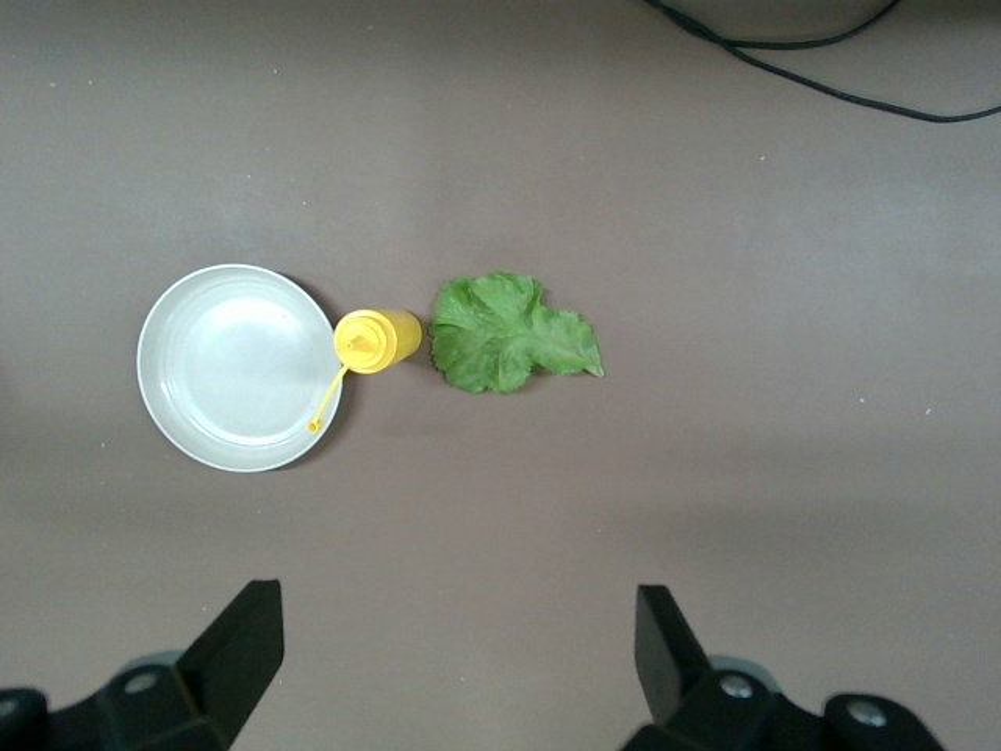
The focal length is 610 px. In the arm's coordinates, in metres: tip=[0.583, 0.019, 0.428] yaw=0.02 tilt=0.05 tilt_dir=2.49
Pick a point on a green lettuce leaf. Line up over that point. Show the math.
Green lettuce leaf: pixel (495, 329)
Going straight down, the gripper lands at: (506, 402)
Offset right in the picture ≈ -0.010 m
Offset up in the picture ≈ 0.071 m
Picture right, in the arm's axes = (cos(yaw), sin(yaw)) = (cos(0.02), sin(0.02)) = (1.000, 0.020)
Picture up, in the arm's axes = (-sin(yaw), cos(yaw)) = (-0.020, 1.000)
Move = offset right · picture right + offset up · picture up = -0.010 · (1.000, 0.020) + 0.071 · (-0.020, 1.000) = (-0.011, 0.071) m
Target = tip + move = (0.583, 0.019) + (-0.011, 0.071) = (0.572, 0.090) m
Distance to move = √((-0.011)² + 0.071²) = 0.072 m
Lined up before moving (within 0.02 m)? 0.072 ≥ 0.02, so no
